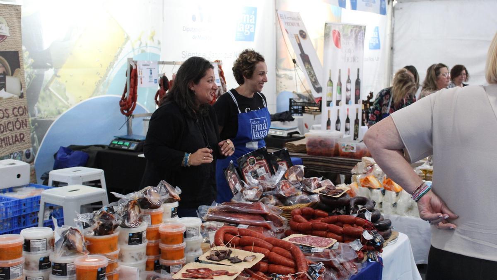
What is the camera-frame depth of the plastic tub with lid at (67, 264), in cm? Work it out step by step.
Edges: (50, 255), (82, 255)
Real size across the line of sight ≈ 10.2 cm
Apparent size = 82 - 50 = 32 px
Focal length ≈ 490 px
Distance from the camera = focal length × real size / apparent size = 490 × 10.2 / 32 = 156.2 cm
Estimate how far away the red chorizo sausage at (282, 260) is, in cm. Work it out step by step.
Edges: (267, 255), (295, 266)
Real size across the line of sight ≈ 12.2 cm
Apparent size = √((295 - 267)² + (266 - 255)²) = 30 px
Distance from the camera = focal length × real size / apparent size = 490 × 12.2 / 30 = 199.3 cm
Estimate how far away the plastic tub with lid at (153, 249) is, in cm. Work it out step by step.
Edges: (153, 240), (153, 255)
Real size across the line of sight ≈ 6.0 cm
Apparent size = 255 - 240 = 15 px
Distance from the camera = focal length × real size / apparent size = 490 × 6.0 / 15 = 196.0 cm
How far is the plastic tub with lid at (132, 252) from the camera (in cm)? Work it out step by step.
Edges: (119, 254), (146, 251)
Real size across the line of sight ≈ 10.1 cm
Apparent size = √((146 - 119)² + (254 - 251)²) = 27 px
Distance from the camera = focal length × real size / apparent size = 490 × 10.1 / 27 = 183.3 cm
